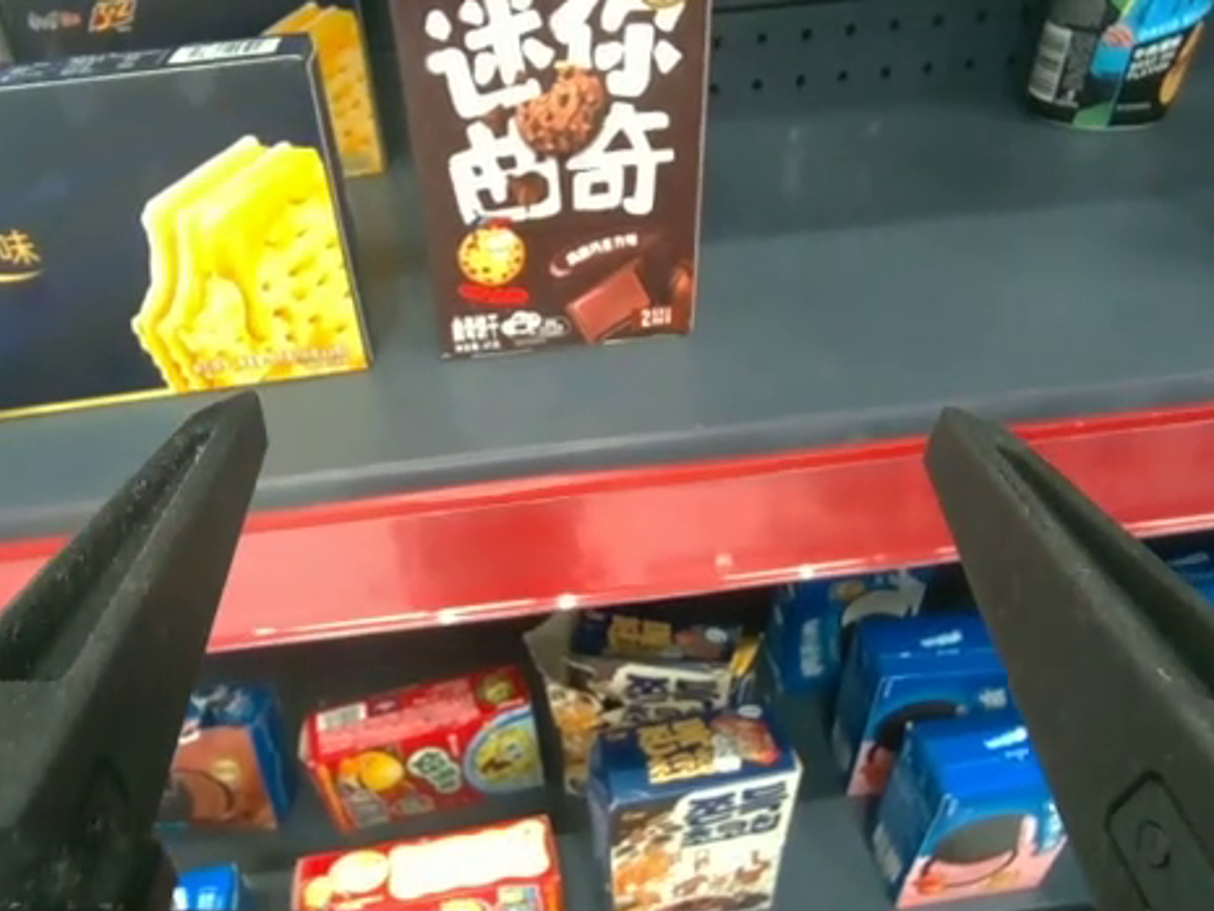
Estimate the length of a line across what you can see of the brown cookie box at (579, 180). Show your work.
Physical size ≈ 8.8 cm
Edge pixels: (419, 180), (700, 180)
Size in pixels = 700 − 419 = 281 px
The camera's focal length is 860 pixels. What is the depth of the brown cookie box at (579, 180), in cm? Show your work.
Depth = focal length × physical size ÷ size in pixels = 860 × 8.8 ÷ 281 = 26.9 cm
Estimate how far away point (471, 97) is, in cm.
24.4
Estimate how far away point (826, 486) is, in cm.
26.1
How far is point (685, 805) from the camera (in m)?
0.455
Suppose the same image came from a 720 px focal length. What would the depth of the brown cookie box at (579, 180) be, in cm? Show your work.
Depth = focal length × physical size ÷ size in pixels = 720 × 8.8 ÷ 281 = 22.5 cm
